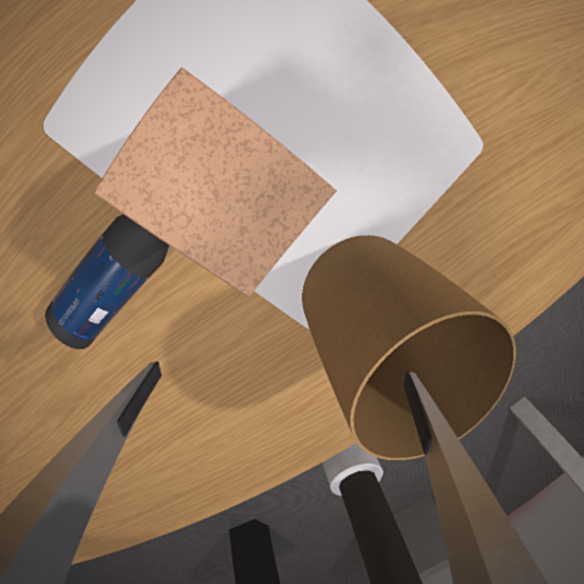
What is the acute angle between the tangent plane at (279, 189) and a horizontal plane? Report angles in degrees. 0
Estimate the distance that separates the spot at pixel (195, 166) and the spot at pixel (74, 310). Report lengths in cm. 23
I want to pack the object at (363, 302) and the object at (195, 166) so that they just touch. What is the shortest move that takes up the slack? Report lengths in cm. 10
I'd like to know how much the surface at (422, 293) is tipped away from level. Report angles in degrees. 90
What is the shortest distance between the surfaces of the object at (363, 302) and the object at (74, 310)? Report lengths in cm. 13
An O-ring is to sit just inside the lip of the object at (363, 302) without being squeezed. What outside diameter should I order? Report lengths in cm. 13
